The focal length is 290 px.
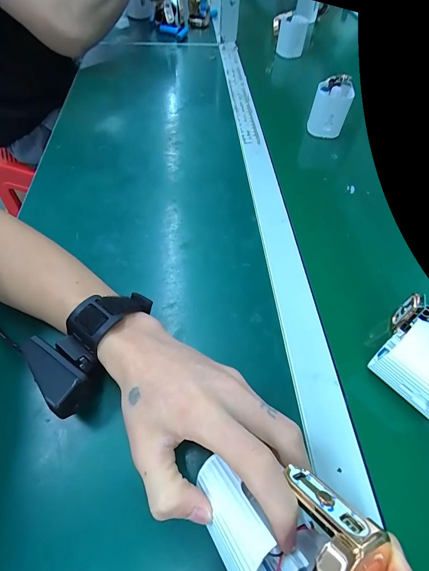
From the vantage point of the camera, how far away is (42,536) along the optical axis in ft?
0.673

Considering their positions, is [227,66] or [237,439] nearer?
[237,439]

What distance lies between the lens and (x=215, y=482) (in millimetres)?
175

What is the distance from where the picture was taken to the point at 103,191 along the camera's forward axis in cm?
38.7

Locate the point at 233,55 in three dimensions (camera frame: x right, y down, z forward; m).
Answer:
(0.042, -0.514, 0.646)

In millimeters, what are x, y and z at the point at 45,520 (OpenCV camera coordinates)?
(-122, 170, 209)

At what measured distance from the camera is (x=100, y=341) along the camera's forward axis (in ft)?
0.727

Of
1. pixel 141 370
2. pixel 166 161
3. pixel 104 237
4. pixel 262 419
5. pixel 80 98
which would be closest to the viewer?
pixel 262 419

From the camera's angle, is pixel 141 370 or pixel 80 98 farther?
pixel 80 98

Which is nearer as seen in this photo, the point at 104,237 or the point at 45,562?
the point at 45,562

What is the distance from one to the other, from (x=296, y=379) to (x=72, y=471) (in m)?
0.197

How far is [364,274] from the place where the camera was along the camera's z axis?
1.102ft

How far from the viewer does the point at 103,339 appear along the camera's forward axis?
0.725 feet

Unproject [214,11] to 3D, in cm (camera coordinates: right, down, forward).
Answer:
(-0.1, -71.6, 75.4)

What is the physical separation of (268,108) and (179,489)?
0.801 meters

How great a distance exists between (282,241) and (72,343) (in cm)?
24.6

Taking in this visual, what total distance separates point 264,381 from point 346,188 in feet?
1.020

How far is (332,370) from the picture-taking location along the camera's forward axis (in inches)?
10.57

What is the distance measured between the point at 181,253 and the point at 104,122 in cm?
31.6

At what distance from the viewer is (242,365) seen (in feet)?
0.905

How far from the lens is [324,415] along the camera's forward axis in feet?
0.801

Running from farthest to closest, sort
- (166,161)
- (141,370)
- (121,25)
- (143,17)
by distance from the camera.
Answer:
(143,17)
(121,25)
(166,161)
(141,370)

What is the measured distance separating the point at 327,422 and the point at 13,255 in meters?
0.304
